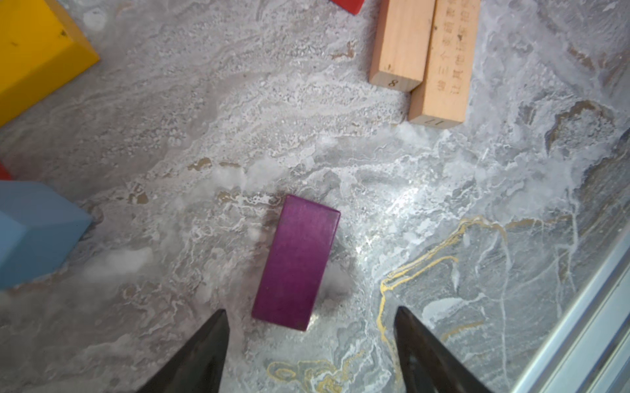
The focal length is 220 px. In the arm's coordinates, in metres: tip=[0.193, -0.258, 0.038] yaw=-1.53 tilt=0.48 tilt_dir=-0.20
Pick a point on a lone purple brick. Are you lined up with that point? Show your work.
Lone purple brick: pixel (296, 261)
Where the gripper would land: (309, 301)
Offset right in the picture ≈ -0.006 m
Offset up in the picture ≈ 0.019 m
Picture right, in the arm's axes = (cos(yaw), sin(yaw)) = (cos(-1.53), sin(-1.53)) = (0.041, -0.999)
Picture up, in the arm's axes = (-sin(yaw), cos(yaw)) = (0.999, 0.041)
Move = offset right * picture right + offset up * picture up = -0.006 * (0.041, -0.999) + 0.019 * (0.999, 0.041) = (0.019, 0.007) m
New position = tip + move = (0.193, -0.258) + (0.019, 0.007) = (0.212, -0.251) m
Distance to move = sqrt(0.019^2 + 0.007^2) = 0.02025 m
Lined up (within 0.02 m)? 0.02025 >= 0.02, so no
